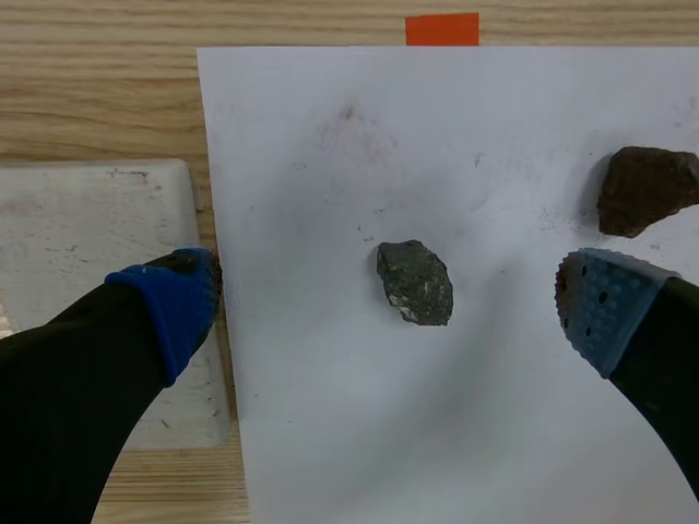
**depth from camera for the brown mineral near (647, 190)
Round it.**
~12 centimetres

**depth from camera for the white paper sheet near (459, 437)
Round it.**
~17 centimetres

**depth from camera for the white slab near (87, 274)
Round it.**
~13 centimetres

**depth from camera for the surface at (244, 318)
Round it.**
~15 centimetres

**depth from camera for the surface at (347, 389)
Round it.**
~16 centimetres

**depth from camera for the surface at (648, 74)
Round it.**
~12 centimetres

